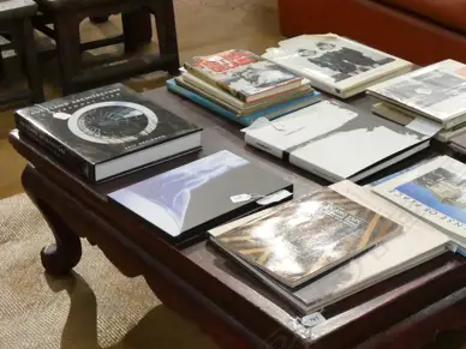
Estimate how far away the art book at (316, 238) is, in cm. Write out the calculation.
Edges: (210, 238), (400, 226)
True span ≈ 35.1 cm
Apparent span = √((400 − 210)² + (238 − 226)²) = 190 px
Focal length ≈ 1070 px
Depth = focal length × true span / apparent span = 1070 × 35.1 / 190 = 197.7 cm
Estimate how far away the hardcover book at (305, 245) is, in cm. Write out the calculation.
Edges: (210, 238), (400, 227)
True span ≈ 35.0 cm
Apparent span = √((400 − 210)² + (238 − 227)²) = 190 px
Depth = focal length × true span / apparent span = 1070 × 35.0 / 190 = 197.1 cm
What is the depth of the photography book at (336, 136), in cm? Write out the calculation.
Edges: (244, 130), (429, 143)
True span ≈ 40.4 cm
Apparent span = √((429 − 244)² + (143 − 130)²) = 185 px
Depth = focal length × true span / apparent span = 1070 × 40.4 / 185 = 233.7 cm
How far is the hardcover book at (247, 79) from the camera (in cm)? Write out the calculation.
Edges: (185, 66), (310, 88)
True span ≈ 30.4 cm
Apparent span = √((310 − 185)² + (88 − 66)²) = 127 px
Depth = focal length × true span / apparent span = 1070 × 30.4 / 127 = 256.1 cm
